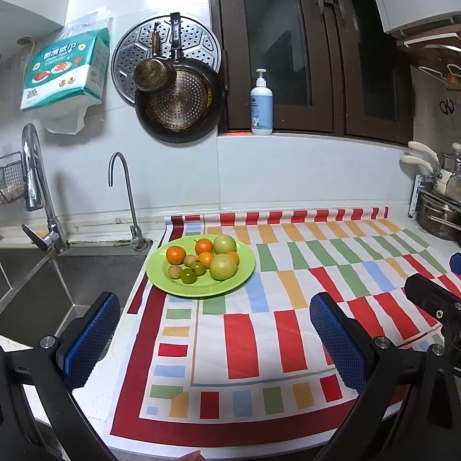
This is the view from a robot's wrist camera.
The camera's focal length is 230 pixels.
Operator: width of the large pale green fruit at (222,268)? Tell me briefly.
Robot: The large pale green fruit at (222,268) measures 1.9 inches across.
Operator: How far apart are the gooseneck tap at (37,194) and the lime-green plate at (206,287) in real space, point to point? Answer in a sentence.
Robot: The estimated distance from the lime-green plate at (206,287) to the gooseneck tap at (37,194) is 14.9 inches.
